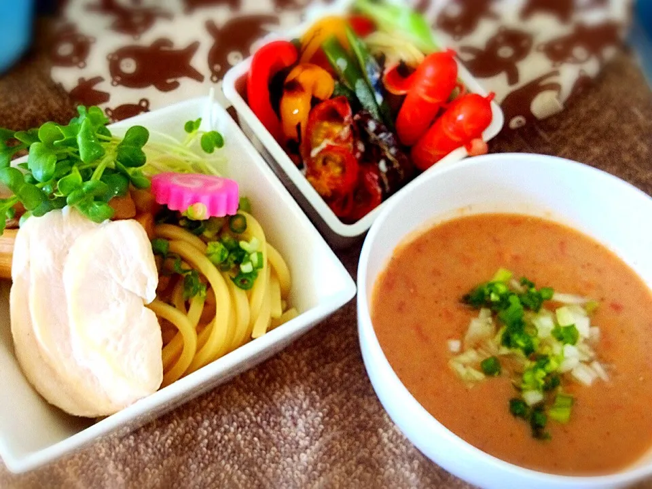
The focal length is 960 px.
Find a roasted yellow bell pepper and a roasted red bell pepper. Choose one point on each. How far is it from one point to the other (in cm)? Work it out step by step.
Roasted yellow bell pepper: at (302, 96), depth ~ 43.2 cm
Roasted red bell pepper: at (263, 79), depth ~ 43.3 cm
Offset in the image plane ~ 1.9 cm
Depth offset = 43.3 - 43.2 = 0.1 cm
Distance = sqrt(offset in the image plane**2 + depth offset**2) = sqrt(1.9**2 + 0.1**2) = 1.9 cm
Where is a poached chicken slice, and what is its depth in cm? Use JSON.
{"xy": [108, 299], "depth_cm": 35.4}
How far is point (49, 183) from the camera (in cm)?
35.0
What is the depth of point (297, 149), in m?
0.44
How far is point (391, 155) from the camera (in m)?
0.43
